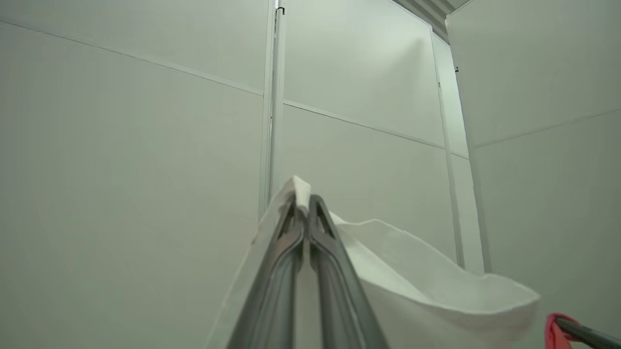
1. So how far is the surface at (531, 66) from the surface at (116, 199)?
roughly 121.7 centimetres
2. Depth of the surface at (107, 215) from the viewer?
I'd say 46.1 centimetres.
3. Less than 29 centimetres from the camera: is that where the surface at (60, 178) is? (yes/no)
no
